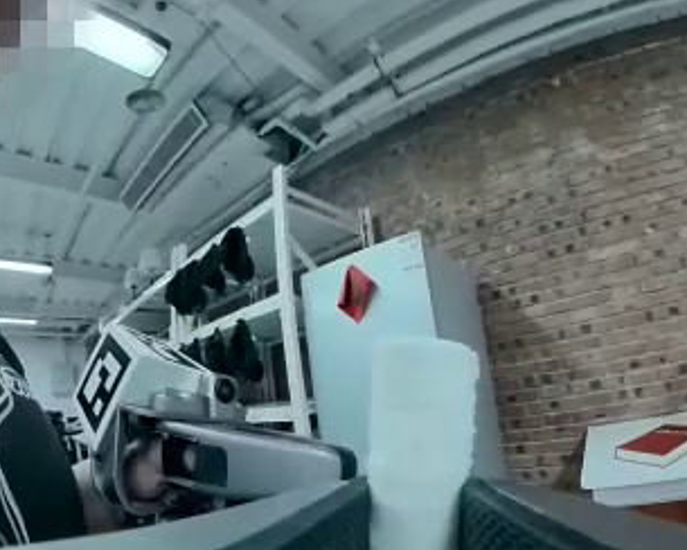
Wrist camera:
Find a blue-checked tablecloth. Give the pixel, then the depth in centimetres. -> I can't tell, because I don't see any blue-checked tablecloth.
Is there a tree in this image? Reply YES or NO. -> NO
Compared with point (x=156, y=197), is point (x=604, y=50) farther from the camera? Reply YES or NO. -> NO
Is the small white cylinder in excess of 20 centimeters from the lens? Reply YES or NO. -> NO
